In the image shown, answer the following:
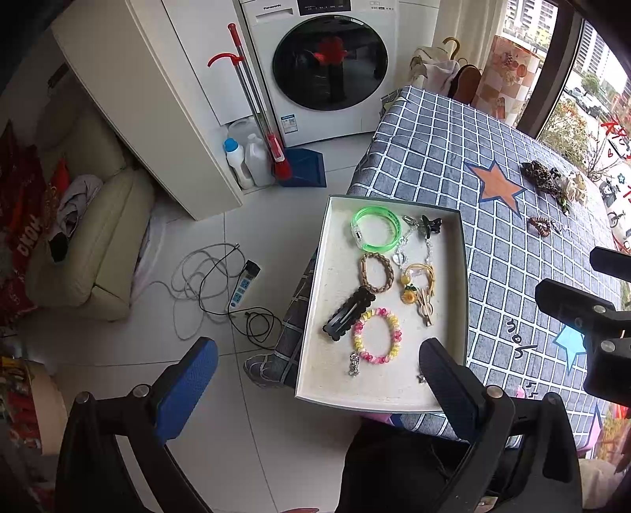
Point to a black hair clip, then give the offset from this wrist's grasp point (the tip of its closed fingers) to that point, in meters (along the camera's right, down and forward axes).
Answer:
(349,314), offset (0.042, 0.025, 0.189)

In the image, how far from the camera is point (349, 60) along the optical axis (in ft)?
2.407

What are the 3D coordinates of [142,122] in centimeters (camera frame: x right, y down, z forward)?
(-59.0, -49.5, 54.2)

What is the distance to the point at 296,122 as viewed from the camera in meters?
1.030

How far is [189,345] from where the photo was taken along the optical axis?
0.905 m

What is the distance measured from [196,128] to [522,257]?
986 millimetres

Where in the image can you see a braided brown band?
(377, 272)

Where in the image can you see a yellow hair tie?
(418,282)

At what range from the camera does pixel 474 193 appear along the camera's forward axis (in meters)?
0.375

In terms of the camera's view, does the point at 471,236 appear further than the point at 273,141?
No

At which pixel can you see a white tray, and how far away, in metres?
(335,272), 0.349 metres

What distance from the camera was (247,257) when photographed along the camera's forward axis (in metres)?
1.018

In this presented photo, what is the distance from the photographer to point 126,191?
0.779 meters

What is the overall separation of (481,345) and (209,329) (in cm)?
94.8

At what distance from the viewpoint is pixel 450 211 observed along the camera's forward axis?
0.334 meters

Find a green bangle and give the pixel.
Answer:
[376, 229]

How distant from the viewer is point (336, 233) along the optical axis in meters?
0.373

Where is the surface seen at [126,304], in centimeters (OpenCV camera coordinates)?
(-84.5, 15.3, 82.1)

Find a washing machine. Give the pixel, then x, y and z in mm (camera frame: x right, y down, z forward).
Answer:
(331, 63), at (57, -854, 742)

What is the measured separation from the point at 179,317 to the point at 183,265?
25.2 cm

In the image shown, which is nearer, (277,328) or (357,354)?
(357,354)

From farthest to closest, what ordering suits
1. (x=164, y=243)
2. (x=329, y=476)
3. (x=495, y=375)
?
(x=164, y=243), (x=329, y=476), (x=495, y=375)

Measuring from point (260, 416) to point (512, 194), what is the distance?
3.372 feet
